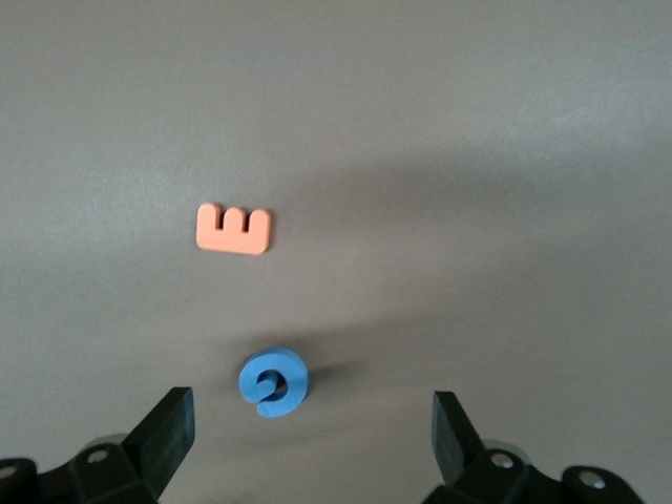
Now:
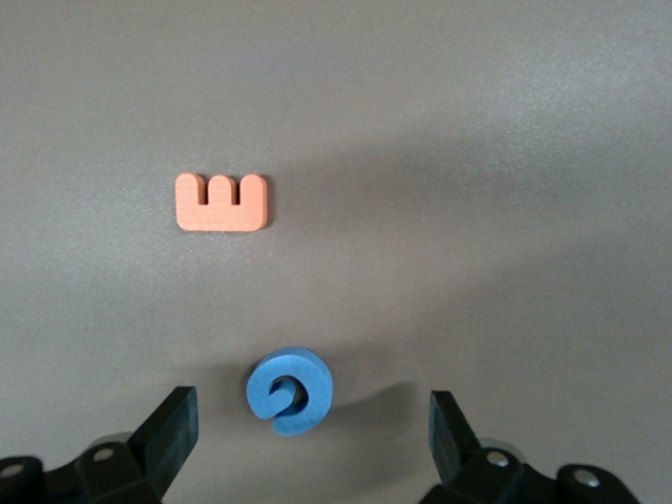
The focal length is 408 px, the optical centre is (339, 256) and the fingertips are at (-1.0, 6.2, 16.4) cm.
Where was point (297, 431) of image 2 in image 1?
[277, 413]
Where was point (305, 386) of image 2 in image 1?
[286, 379]
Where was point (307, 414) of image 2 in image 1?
[285, 401]
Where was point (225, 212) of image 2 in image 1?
[236, 237]
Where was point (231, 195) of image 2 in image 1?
[242, 224]
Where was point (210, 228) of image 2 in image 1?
[223, 248]
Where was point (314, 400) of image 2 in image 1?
[292, 391]
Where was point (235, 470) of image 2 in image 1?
[223, 442]
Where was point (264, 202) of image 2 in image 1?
[268, 231]
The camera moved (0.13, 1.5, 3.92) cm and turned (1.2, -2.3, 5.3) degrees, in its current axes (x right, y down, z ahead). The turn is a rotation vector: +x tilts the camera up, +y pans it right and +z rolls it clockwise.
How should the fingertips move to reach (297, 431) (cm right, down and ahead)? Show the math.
In image 1: (277, 413)
Lens distortion: small
Corrected for the turn = (277, 413) rotated by (-1.2, 2.3, -5.3) degrees = (308, 426)
Parallax in x = 308 - 297 = 11 px
Pixels from centre = 308 - 339 = -31 px
Depth = (focal length · move right - pixels from centre · move ahead) / parallax = (408 · 0.13 - (-31) · 3.92) / 11 = (53.04 - (-121.52)) / 11 = 174.56 / 11 = 15.9 cm
Right of the camera = (x - centre x) · depth / focal length = (297 - 339) · 15.9 / 408 = -1.6 cm
Down from the camera = (y - centre y) · depth / focal length = (431 - 256) · 15.9 / 408 = 6.8 cm
Offset = (right, down, depth) - fingertips = (-1.6, 6.8, 15.9) - (-1.0, 6.2, 16.4) = (-0.6, 0.6, -0.5) cm
Is that point where the fingertips would close? yes
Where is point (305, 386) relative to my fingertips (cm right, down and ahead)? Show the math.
In image 1: (286, 379)
Lens distortion: small
Corrected for the turn = (286, 379) rotated by (-1.2, 2.3, -5.3) degrees = (314, 392)
Parallax in x = 314 - 305 = 9 px, too small to triangulate
Estimated depth ≈ 15.4 cm
Right of the camera = (x - centre x) · depth / focal length = (305 - 339) · 15.4 / 408 = -1.3 cm
Down from the camera = (y - centre y) · depth / focal length = (386 - 256) · 15.4 / 408 = 4.9 cm
Offset = (right, down, depth) - fingertips = (-1.3, 4.9, 15.4) - (-1.0, 6.2, 16.4) = (-0.3, -1.3, -1.0) cm
Is that point where the fingertips would close? maybe
